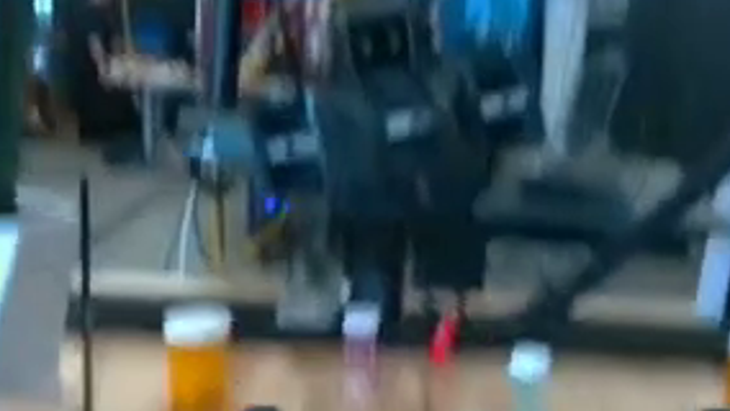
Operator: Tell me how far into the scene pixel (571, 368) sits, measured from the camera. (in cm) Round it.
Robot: Approx. 67 centimeters
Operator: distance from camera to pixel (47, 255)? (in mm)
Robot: Approx. 564 millimeters
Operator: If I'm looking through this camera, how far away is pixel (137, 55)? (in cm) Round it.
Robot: Approx. 359 centimeters
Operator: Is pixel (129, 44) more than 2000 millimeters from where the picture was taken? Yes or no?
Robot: Yes
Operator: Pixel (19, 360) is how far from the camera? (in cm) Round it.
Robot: Approx. 57 centimeters
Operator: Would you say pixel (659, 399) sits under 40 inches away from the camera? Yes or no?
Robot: Yes
